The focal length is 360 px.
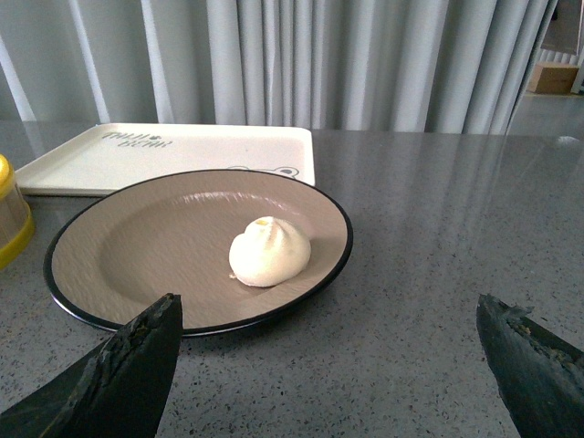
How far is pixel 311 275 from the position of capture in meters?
0.24

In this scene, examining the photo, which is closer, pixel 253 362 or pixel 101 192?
pixel 253 362

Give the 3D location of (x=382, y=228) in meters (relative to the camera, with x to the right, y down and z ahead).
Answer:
(0.095, 0.005, 0.380)

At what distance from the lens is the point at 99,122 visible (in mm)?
741

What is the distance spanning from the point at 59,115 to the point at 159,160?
1.149ft

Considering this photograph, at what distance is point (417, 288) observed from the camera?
0.30 metres

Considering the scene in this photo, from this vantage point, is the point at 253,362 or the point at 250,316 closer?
the point at 250,316

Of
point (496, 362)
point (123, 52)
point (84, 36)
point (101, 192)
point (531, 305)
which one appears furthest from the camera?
point (123, 52)

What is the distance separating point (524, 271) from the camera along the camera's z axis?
32.1cm

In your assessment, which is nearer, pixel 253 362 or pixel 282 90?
pixel 253 362

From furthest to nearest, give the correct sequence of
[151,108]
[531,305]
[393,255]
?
[151,108] > [393,255] > [531,305]

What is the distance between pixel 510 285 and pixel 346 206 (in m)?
0.18

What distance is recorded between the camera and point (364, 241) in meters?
0.36

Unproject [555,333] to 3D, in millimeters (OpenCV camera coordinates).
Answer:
(189, 79, 259)

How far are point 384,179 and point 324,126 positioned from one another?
0.25m

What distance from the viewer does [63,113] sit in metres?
0.73

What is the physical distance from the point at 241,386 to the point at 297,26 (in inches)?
22.45

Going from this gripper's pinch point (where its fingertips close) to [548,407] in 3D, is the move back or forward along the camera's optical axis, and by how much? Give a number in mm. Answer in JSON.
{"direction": "back", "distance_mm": 25}

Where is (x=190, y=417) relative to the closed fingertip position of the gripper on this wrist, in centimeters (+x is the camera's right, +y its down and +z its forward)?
(-6.4, 8.4, 9.8)

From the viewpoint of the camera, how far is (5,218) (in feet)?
1.03

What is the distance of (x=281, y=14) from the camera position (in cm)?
58.4

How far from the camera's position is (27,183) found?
1.496 feet

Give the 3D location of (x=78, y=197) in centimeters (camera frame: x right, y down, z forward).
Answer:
(-25.7, -3.1, 43.3)

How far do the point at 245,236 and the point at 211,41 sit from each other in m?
0.51

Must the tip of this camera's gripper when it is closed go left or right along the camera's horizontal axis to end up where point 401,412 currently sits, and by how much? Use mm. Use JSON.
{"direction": "right", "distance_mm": 53}

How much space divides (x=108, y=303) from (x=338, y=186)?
32.1 cm

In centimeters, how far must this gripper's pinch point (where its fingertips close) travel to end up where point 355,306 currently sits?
18.6
